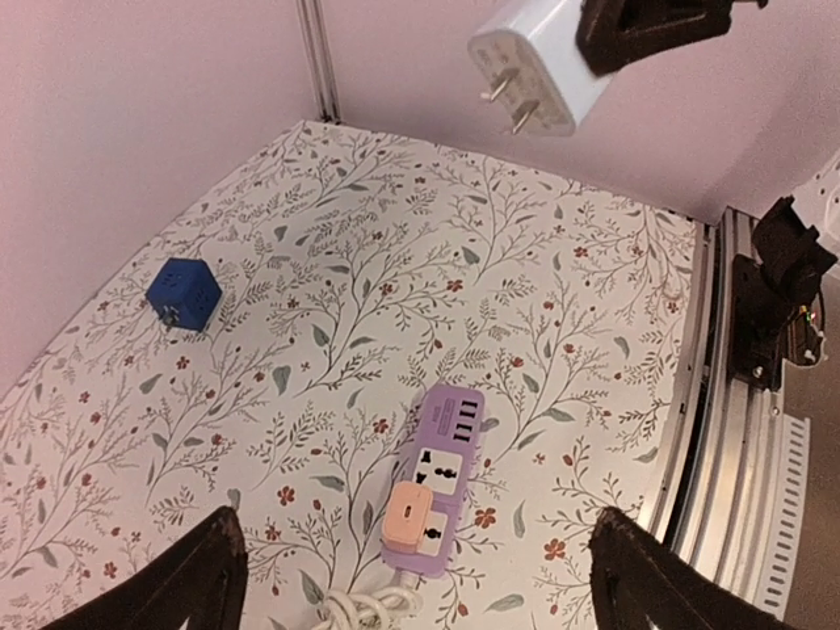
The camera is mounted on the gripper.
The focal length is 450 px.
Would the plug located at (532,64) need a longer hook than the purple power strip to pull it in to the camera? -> no
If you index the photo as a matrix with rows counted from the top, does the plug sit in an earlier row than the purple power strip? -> yes
